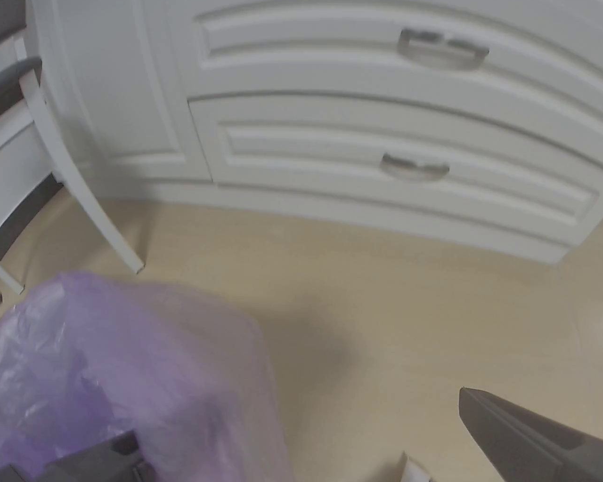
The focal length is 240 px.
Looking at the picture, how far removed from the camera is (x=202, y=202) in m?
0.606

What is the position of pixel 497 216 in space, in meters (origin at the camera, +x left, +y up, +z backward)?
(-0.355, 0.055, -0.363)

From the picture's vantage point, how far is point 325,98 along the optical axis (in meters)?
0.338

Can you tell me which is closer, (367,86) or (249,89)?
(367,86)

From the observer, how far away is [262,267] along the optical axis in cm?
45.9

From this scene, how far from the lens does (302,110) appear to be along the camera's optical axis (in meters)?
0.365

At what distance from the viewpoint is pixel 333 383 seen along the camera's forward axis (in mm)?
301

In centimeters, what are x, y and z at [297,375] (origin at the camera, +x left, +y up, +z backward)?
(1.1, -18.8, -31.5)

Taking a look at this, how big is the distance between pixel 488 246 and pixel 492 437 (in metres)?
0.506

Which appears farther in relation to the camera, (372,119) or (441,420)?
(372,119)

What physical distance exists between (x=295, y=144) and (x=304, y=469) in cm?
48.3

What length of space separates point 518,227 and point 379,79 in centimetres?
36.8

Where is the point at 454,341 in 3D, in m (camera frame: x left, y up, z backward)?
(-0.238, -0.156, -0.313)

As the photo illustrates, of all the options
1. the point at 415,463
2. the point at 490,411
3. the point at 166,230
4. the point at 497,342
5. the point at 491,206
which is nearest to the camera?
the point at 490,411

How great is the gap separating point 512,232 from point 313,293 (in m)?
0.412

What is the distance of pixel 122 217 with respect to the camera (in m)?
0.636

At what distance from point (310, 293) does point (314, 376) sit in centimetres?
14.1

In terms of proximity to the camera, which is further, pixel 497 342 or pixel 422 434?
pixel 497 342

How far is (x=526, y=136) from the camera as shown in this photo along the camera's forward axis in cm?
25.2

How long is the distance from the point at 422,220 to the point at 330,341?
294 mm

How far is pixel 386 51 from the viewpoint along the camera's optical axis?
26.1 cm

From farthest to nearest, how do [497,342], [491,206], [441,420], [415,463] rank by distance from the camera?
[491,206], [497,342], [441,420], [415,463]

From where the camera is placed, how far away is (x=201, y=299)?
42.2 centimetres
